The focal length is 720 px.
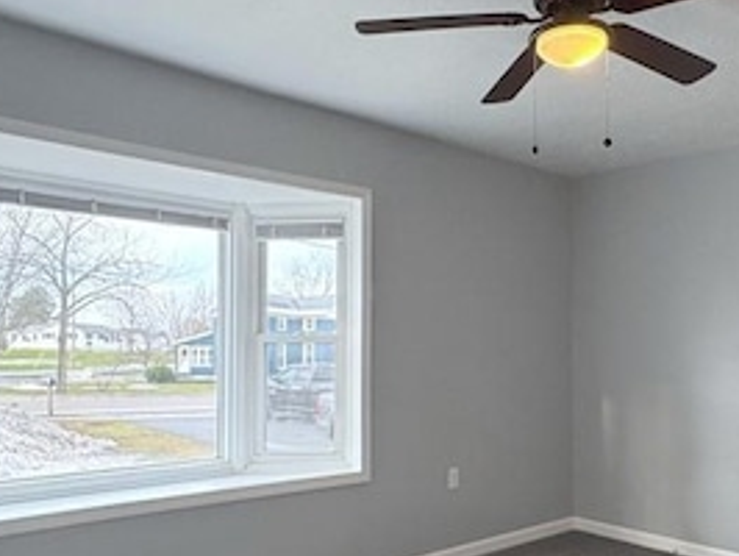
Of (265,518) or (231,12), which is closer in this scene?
(231,12)

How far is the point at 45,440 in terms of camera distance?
3460 millimetres

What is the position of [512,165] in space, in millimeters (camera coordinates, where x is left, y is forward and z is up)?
(-960, 4640, 708)

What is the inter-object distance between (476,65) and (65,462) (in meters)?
2.61

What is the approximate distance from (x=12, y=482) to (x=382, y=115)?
2.47 metres

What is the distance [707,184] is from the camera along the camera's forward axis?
4206 mm

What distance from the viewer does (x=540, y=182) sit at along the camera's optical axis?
480cm

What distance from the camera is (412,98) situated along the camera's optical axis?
3.58 metres

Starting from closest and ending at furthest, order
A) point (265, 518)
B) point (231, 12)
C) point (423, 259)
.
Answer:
point (231, 12) < point (265, 518) < point (423, 259)

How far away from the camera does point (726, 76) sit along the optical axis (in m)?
3.08

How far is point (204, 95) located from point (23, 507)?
1.94 m

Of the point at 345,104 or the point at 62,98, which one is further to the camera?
the point at 345,104

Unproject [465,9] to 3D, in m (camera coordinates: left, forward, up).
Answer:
(-0.36, 2.61, 0.93)

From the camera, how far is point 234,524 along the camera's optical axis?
132 inches

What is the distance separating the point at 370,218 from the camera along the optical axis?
12.9 ft

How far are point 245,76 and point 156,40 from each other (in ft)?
1.46

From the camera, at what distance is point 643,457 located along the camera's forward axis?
439cm

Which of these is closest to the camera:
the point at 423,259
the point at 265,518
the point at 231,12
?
the point at 231,12

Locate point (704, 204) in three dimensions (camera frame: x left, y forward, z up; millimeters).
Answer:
(-2066, 4216, 438)

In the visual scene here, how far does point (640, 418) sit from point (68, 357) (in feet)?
11.0

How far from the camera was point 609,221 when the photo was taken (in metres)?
4.72

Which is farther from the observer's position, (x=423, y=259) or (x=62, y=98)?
(x=423, y=259)

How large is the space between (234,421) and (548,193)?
256 cm
